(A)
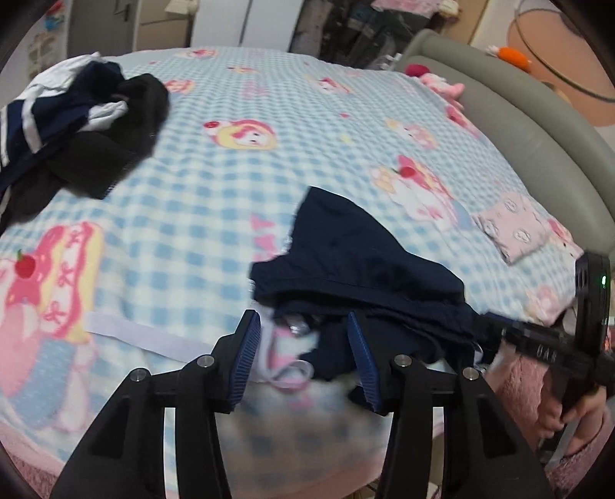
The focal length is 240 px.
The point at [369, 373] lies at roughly 73 mm from the camera.
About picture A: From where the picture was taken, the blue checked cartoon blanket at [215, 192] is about 233 mm away.
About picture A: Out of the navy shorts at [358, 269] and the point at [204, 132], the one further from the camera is the point at [204, 132].
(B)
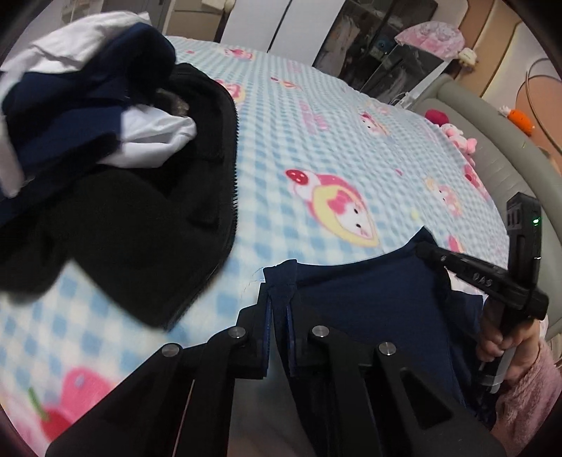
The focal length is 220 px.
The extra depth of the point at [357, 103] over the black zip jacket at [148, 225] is 624 mm.
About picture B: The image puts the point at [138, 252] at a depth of 108 mm.
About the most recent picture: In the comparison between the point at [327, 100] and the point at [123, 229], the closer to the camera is the point at [123, 229].
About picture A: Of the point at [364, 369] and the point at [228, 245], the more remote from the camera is the point at [228, 245].
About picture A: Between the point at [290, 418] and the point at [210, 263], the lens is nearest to the point at [290, 418].
